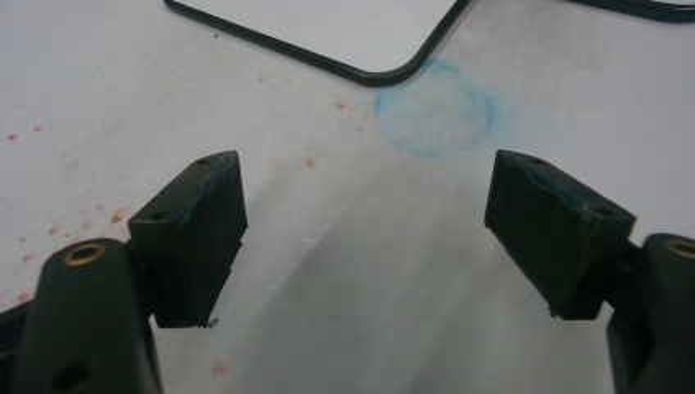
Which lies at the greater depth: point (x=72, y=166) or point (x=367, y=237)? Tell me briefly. Point (x=72, y=166), by depth.
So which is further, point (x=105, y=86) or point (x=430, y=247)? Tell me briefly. The more distant is point (x=105, y=86).
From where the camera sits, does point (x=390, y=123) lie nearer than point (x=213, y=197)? Nope.
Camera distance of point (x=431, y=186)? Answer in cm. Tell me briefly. I'd estimate 12.4 cm.
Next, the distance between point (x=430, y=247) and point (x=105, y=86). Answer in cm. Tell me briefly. It comes to 17.2 cm.
